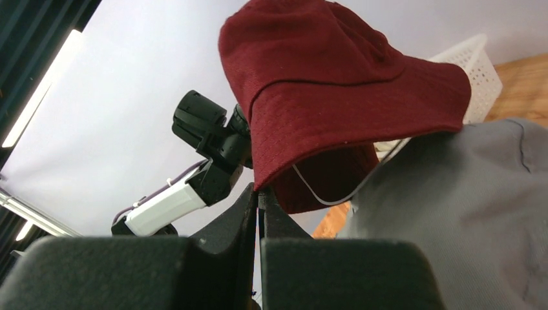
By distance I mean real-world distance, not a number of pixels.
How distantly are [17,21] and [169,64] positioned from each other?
2021 mm

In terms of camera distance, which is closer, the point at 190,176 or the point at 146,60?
the point at 190,176

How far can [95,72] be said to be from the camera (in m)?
0.844

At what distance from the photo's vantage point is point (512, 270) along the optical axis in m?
0.110

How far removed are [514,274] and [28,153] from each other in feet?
3.774

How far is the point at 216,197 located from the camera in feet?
1.425

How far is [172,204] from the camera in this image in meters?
0.477

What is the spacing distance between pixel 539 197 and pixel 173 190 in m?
0.448

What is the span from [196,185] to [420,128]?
0.360 metres

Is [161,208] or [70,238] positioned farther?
[161,208]

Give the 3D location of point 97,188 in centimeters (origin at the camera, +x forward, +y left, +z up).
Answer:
(88.9, 56.1, -11.5)

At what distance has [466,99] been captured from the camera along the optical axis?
0.176 m

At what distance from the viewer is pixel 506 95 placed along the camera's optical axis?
1.629 ft

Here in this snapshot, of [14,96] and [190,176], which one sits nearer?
[190,176]

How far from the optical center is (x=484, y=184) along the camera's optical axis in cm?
12.5

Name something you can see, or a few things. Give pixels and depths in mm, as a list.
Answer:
- grey hat (465,213): 121 mm
- red hat (323,84): 158 mm

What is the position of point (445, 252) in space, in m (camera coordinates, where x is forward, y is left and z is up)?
(0.119, -0.075, -0.043)

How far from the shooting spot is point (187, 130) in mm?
406
